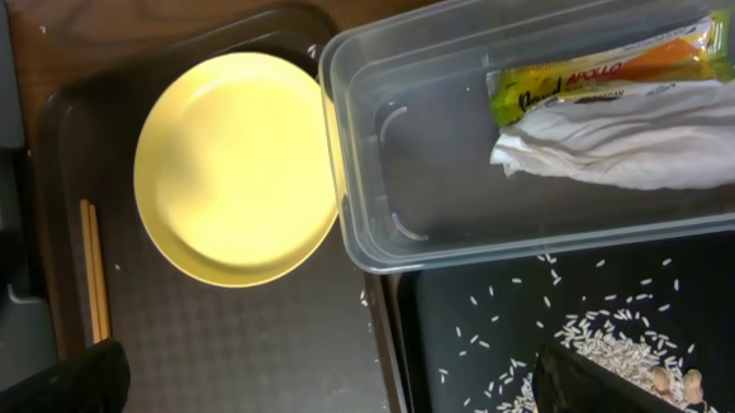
(1) Q: how far are the fingertips from the yellow-green wrapper near x=594, y=74? A rough figure will do. Reply in plain English.
Solution: Roughly 27 centimetres.
(2) How far does the hand need to go straight ahead to be even with the white napkin near x=627, y=139? A rough figure will do. Reply in plain English.
Solution: Around 18 centimetres to go.
(3) how far left-right is the white napkin near x=627, y=139 relative to the hand
A rough figure will do. Reply in plain English.
Solution: About 19 centimetres to the right.
